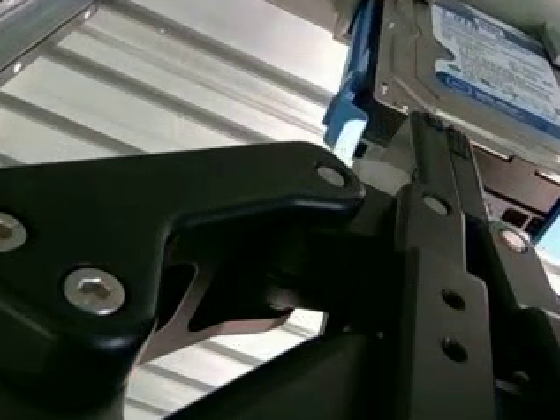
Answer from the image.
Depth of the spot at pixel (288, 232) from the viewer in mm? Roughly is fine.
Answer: 108 millimeters
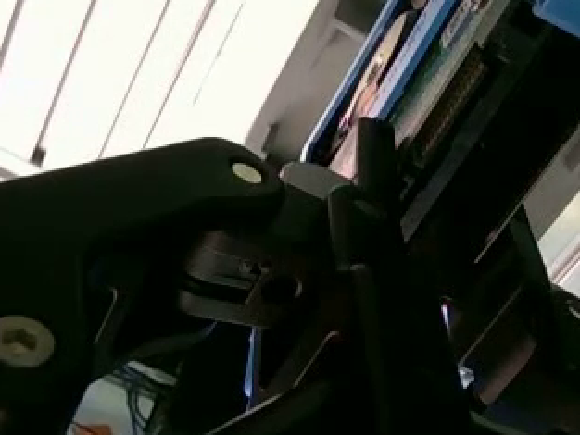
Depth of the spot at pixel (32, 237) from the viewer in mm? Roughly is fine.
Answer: 87 millimeters
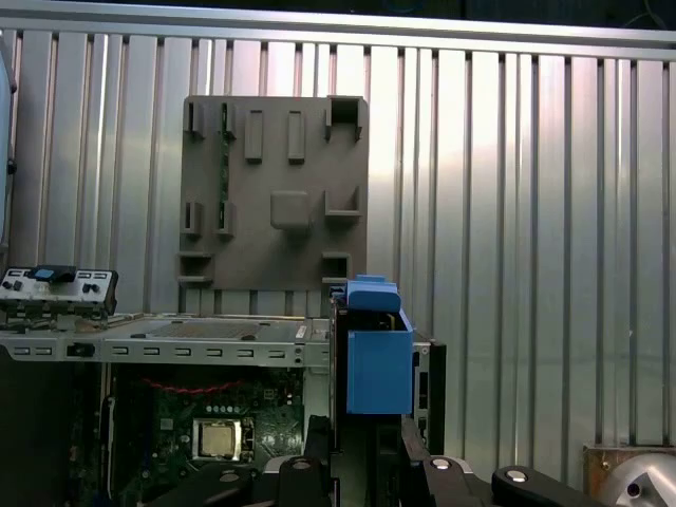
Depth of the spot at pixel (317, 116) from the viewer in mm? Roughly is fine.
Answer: 466 millimeters
